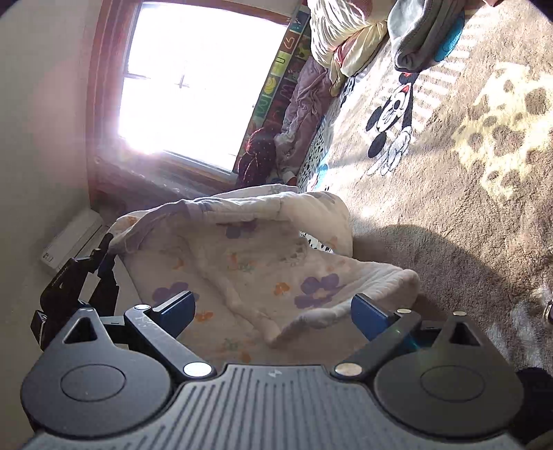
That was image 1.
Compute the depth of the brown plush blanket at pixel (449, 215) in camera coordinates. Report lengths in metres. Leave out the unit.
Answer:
0.220
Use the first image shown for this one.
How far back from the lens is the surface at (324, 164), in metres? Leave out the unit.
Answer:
0.835
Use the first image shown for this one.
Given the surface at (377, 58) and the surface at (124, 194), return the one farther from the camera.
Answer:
surface at (124, 194)
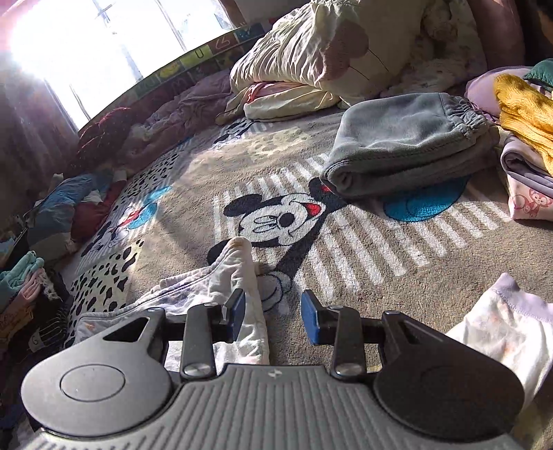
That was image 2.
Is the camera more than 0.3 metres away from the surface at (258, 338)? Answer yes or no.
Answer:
No
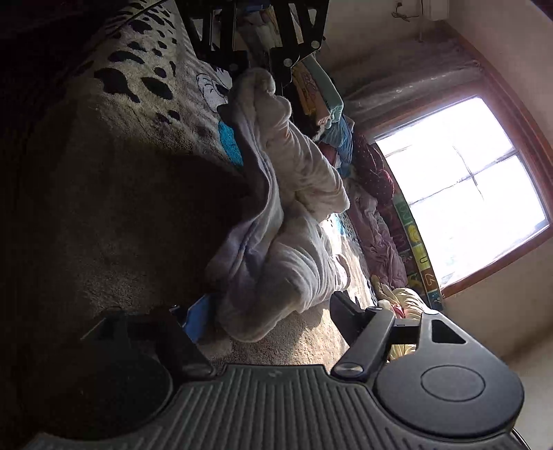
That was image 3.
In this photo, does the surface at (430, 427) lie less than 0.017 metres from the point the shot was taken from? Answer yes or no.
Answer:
No
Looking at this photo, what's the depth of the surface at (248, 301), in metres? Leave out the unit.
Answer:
0.142
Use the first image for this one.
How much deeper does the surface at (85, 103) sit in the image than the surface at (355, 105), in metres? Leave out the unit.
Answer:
0.950
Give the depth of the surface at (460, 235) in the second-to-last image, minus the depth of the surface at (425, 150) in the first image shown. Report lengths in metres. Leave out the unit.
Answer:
-0.082
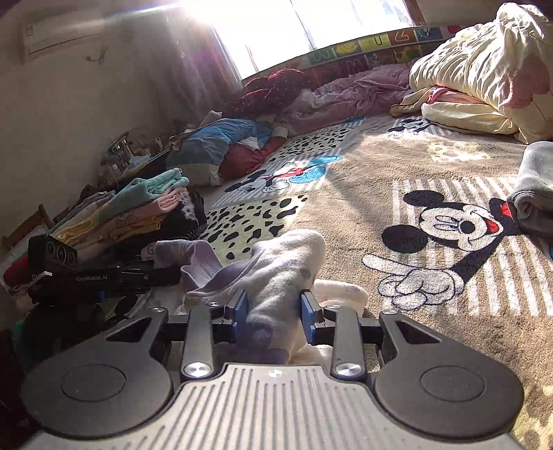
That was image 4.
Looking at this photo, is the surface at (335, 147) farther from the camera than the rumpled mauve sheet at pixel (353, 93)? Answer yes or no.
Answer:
No
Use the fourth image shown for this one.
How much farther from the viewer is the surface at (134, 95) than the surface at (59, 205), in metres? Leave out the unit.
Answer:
0.445
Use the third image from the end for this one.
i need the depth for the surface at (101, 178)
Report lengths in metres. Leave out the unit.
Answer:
0.954
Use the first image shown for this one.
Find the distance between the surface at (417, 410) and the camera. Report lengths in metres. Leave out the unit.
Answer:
0.039
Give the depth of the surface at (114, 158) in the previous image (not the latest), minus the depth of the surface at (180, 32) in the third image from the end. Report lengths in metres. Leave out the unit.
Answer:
-0.979
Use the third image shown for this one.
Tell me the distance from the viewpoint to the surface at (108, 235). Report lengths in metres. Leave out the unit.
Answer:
0.122
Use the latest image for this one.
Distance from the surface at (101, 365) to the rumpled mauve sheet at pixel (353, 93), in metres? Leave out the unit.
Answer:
1.325
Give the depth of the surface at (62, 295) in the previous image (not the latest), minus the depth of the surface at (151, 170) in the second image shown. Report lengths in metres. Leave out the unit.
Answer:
-0.882
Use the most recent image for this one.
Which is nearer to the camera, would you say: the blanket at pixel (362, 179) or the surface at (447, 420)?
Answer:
surface at (447, 420)
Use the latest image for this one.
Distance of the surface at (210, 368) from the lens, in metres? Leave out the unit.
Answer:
0.058
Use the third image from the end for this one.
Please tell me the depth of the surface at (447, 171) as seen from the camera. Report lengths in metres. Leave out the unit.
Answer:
0.259
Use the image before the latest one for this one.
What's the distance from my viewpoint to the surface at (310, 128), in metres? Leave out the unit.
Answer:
0.625
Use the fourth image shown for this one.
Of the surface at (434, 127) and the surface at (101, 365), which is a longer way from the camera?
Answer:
surface at (434, 127)
